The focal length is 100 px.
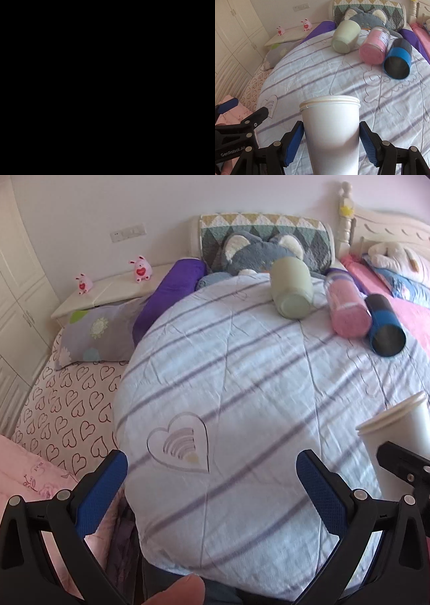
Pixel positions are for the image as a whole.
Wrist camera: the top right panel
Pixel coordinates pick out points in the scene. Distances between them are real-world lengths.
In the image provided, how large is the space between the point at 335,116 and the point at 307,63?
24.9cm

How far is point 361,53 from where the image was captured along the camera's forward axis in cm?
23.5

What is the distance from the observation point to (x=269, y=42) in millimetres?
1368

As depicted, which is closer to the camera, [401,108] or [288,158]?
[288,158]

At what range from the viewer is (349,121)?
0.301ft

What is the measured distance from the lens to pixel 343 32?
263mm

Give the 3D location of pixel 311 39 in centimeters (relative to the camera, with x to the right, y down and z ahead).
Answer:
(-4.7, -19.8, 40.4)

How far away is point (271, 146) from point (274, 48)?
1349mm

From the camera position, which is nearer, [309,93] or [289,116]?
[289,116]

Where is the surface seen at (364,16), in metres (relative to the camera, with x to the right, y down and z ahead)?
(0.319, -0.585, 0.649)

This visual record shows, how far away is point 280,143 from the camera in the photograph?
7.4cm

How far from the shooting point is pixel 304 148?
0.17m

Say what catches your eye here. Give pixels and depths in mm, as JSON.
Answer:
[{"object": "white paper cup", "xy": [331, 138], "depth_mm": 85}, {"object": "pale green cup", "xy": [346, 36], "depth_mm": 258}, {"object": "striped quilt", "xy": [349, 86], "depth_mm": 223}, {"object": "pink jar", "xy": [375, 46], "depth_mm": 199}, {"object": "blue cup", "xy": [398, 60], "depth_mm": 169}]

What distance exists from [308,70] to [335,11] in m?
0.89

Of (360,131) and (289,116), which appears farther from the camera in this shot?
(289,116)

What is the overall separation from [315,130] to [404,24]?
1.07m

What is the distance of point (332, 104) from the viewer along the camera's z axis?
91 millimetres

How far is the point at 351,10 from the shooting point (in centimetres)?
69.6
